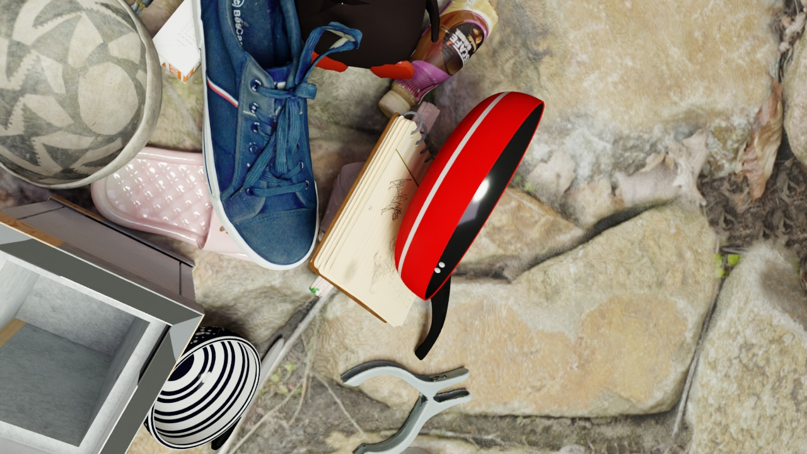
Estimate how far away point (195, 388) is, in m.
0.544
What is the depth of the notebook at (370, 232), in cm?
58.5
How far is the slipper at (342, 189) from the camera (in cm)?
61.1
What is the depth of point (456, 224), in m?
0.554
